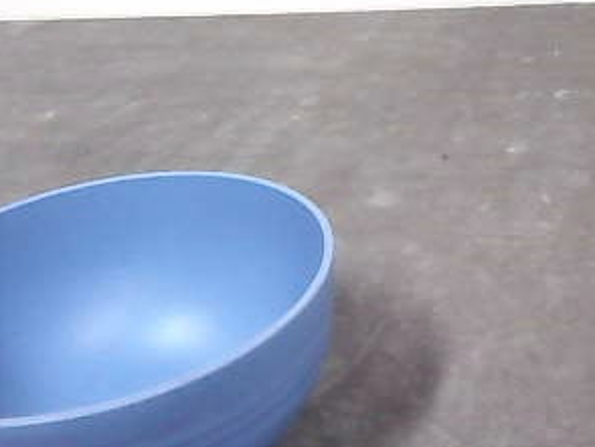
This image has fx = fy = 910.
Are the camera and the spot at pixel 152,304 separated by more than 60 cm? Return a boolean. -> false
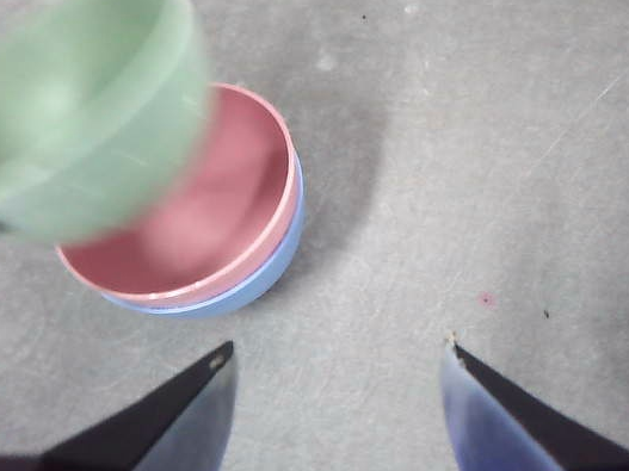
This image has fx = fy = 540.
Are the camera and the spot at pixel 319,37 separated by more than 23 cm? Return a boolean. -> true
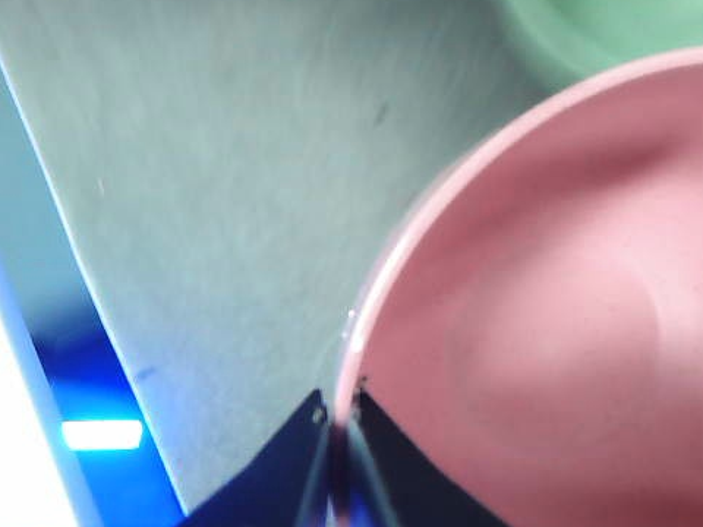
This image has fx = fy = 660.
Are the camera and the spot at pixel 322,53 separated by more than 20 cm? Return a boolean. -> true
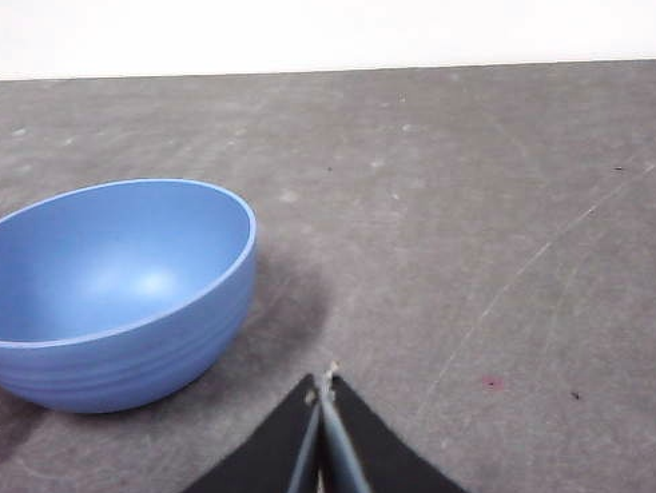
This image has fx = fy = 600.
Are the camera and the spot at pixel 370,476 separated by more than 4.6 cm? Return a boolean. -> true
